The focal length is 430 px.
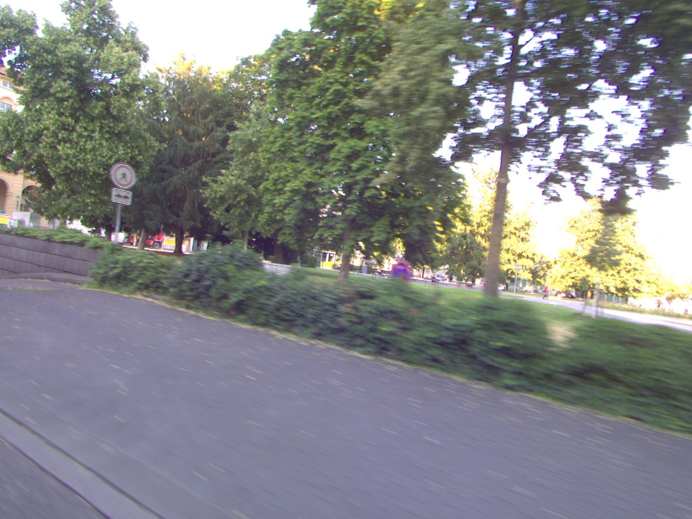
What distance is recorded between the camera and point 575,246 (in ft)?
254

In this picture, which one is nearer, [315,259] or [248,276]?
[248,276]

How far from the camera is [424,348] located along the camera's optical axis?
632cm

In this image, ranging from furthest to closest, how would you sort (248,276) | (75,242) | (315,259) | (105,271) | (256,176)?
1. (315,259)
2. (256,176)
3. (75,242)
4. (105,271)
5. (248,276)

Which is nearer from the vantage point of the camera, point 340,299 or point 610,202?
point 340,299

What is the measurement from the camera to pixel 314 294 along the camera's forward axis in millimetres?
7781

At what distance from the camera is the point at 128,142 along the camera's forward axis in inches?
876

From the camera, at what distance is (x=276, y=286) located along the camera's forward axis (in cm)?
798

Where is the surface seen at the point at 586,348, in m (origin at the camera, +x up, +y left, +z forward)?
(-1.10, -3.07, 5.49)

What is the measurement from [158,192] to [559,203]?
24.6m

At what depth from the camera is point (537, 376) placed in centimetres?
556

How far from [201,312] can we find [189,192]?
23816mm

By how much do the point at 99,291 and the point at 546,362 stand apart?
9.56m

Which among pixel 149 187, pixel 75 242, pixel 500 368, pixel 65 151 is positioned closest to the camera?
pixel 500 368

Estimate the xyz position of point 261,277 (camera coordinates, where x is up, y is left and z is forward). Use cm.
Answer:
(-34, 165, 826)

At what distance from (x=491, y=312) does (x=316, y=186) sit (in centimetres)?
1248

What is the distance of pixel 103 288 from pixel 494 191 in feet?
32.8

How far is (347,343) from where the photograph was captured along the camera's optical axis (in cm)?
697

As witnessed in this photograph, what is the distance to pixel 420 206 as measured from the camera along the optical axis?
53.1 feet

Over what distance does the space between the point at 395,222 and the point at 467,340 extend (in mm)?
12858

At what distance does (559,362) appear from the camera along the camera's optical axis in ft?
17.9

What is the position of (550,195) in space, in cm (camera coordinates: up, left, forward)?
(178, -589, 1247)

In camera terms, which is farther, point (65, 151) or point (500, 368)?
point (65, 151)
